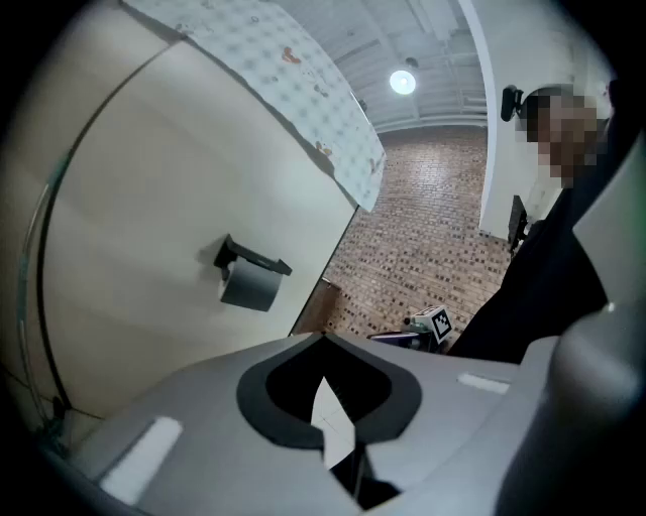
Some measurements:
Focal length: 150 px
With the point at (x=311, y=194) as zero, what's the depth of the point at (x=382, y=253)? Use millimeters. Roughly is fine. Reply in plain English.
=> Looks like 1633 mm.
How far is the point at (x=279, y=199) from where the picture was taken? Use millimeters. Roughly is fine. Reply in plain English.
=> The depth is 432 mm.
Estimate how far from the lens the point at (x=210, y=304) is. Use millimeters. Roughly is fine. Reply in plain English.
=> Roughly 373 mm.
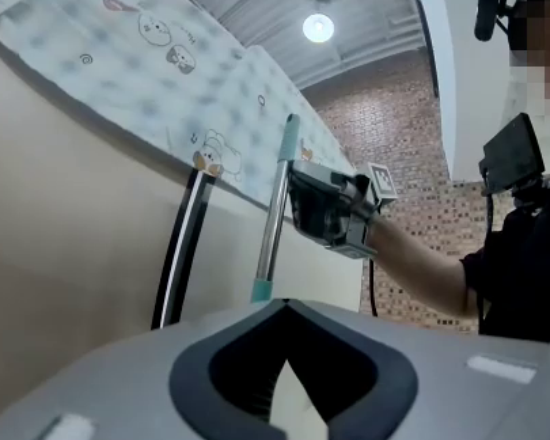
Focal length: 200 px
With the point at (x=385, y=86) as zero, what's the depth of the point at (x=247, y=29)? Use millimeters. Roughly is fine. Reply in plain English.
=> Looks like 471 mm.
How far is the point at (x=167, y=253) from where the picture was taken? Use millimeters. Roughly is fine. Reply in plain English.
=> The depth is 302 mm.
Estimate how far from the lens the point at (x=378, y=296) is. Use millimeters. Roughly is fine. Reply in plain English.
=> Roughly 2138 mm.
